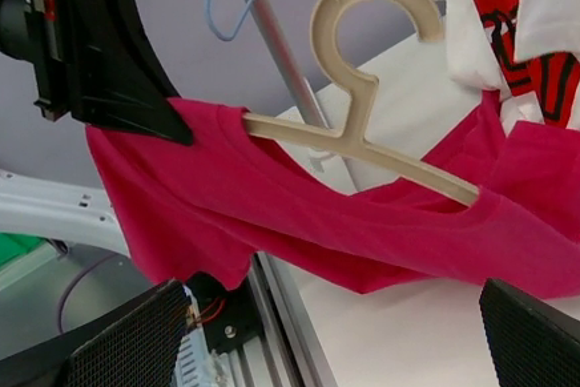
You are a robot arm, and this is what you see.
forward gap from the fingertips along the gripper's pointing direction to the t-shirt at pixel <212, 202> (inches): 7.8
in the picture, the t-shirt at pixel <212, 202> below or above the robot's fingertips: above
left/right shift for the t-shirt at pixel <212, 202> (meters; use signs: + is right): -0.097
